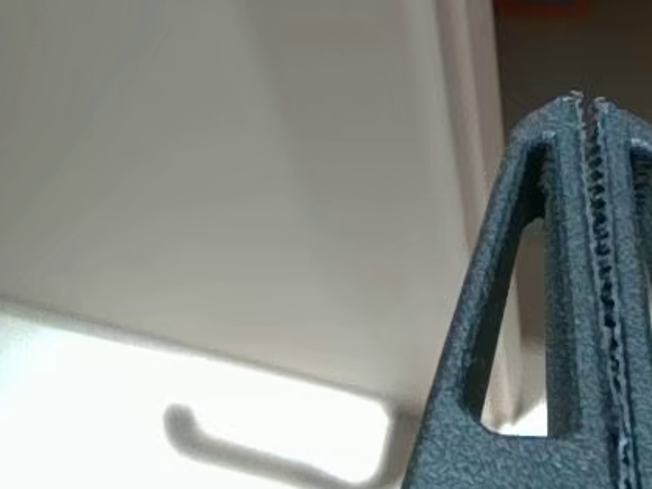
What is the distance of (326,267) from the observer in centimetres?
78.2

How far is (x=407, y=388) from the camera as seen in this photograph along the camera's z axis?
0.90 m

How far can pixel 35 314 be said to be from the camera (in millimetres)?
1071

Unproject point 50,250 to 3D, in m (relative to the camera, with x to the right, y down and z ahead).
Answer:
(-0.240, 0.003, 0.940)

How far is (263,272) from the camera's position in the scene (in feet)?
2.70

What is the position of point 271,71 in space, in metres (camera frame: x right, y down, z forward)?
(-0.033, -0.106, 0.620)

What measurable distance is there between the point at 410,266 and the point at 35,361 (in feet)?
1.54

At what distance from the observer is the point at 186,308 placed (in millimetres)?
933

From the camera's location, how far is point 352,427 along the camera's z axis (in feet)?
3.06

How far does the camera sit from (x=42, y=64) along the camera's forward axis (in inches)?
27.95

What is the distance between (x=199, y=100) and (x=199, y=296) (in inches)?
10.74

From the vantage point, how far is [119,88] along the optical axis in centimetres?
69.8

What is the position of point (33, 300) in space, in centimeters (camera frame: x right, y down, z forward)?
(-28.3, 5.2, 105.0)

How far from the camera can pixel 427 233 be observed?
0.69 metres
